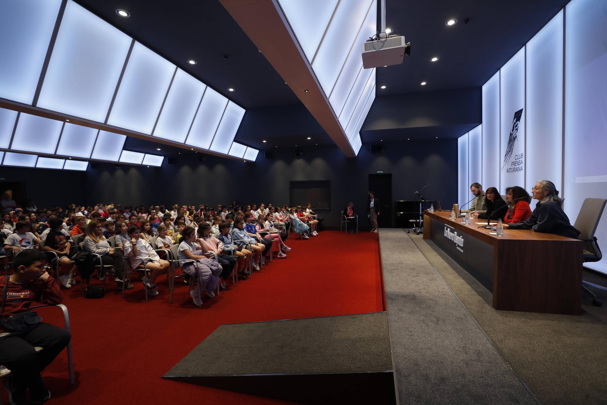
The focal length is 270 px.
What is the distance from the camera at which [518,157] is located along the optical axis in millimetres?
6207

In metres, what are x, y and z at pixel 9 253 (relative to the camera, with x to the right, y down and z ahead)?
(-4.96, 0.86, 4.52)

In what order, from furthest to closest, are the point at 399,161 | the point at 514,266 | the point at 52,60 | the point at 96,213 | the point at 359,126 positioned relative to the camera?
the point at 399,161
the point at 359,126
the point at 96,213
the point at 52,60
the point at 514,266

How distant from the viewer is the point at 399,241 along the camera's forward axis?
277 inches

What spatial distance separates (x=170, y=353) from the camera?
2660 mm

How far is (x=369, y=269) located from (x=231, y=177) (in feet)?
30.5

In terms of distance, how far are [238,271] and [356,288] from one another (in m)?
2.41

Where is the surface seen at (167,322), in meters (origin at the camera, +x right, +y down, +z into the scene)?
(-1.68, 1.49, 3.32)

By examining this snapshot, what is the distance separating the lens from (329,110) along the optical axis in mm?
5461

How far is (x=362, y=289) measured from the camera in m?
4.41

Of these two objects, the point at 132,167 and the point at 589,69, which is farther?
the point at 132,167

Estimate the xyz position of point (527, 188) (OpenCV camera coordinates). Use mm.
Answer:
(4884, -311, 5836)

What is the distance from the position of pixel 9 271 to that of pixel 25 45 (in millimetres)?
4370

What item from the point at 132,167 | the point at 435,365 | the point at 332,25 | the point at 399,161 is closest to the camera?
the point at 435,365

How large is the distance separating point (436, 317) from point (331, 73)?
13.3 ft

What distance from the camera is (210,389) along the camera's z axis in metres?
2.23

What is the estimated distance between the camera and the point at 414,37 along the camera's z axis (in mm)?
5449

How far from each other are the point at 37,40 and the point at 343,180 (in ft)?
32.0

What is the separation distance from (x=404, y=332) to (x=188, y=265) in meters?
3.07

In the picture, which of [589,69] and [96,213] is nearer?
[589,69]

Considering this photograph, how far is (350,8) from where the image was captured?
12.6ft

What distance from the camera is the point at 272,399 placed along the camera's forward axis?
2.17 m

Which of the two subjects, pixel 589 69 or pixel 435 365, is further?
pixel 589 69
